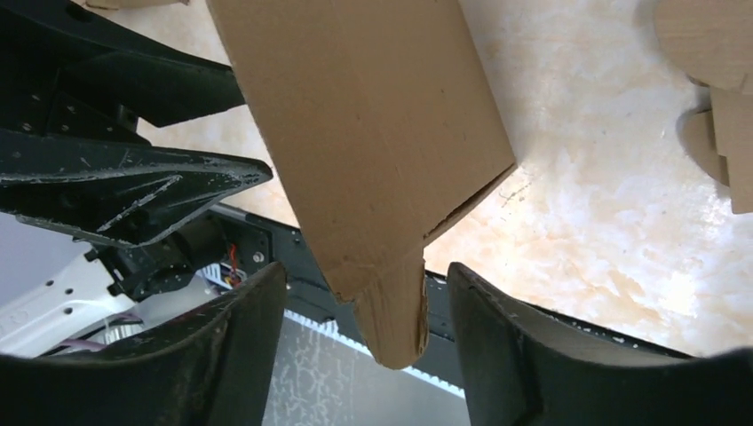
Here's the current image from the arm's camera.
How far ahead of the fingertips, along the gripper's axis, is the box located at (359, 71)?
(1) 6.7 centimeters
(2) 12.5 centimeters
1
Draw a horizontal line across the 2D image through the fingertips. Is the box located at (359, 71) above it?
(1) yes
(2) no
1
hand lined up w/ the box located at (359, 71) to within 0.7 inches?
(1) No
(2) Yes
1
